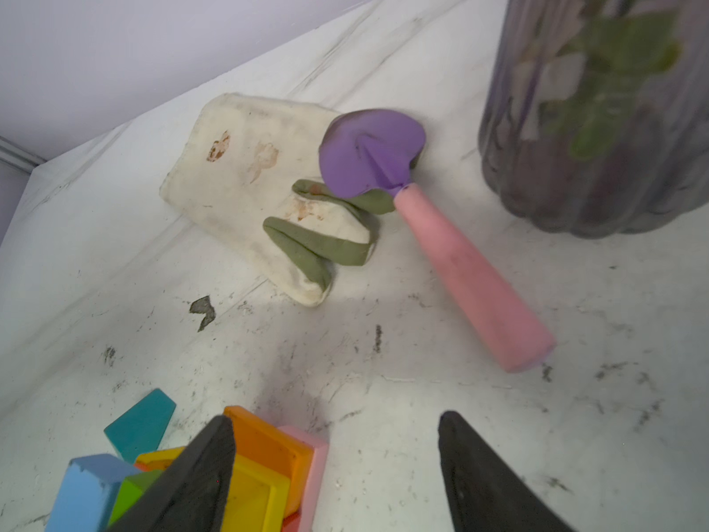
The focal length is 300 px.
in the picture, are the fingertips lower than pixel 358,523 no
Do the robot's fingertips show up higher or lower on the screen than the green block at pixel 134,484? higher
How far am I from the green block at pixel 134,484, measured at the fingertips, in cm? ~7.1 cm
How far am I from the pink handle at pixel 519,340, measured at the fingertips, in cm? ~9.1 cm
